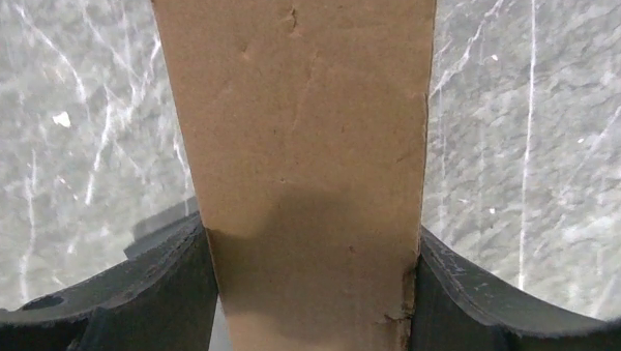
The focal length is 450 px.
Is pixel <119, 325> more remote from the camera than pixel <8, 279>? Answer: No
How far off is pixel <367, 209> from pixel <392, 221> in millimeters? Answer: 7 mm
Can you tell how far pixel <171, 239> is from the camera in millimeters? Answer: 116 mm
